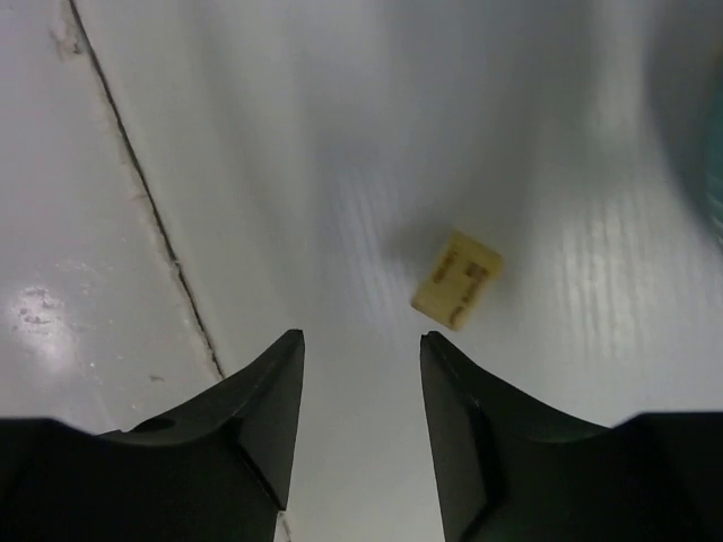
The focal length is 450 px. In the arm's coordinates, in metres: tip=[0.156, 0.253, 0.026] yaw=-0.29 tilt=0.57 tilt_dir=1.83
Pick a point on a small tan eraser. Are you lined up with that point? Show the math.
Small tan eraser: at (458, 279)
Spot straight below the gripper: (393, 294)
Offset right in the image ≈ 0.027 m
Offset up in the image ≈ 0.014 m
Image right, in the arm's axes = (cos(yaw), sin(yaw)) = (cos(-0.29), sin(-0.29)) = (0.958, -0.286)
Image up, in the arm's axes = (-sin(yaw), cos(yaw)) = (0.286, 0.958)
Move = offset right × image right + offset up × image up = 0.027 × (0.958, -0.286) + 0.014 × (0.286, 0.958) = (0.030, 0.006) m
New position = tip + move = (0.156, 0.253) + (0.030, 0.006) = (0.186, 0.259) m
Distance to move = √(0.030² + 0.006²) = 0.031 m
Lined up (within 0.02 m)? 0.031 ≥ 0.02, so no
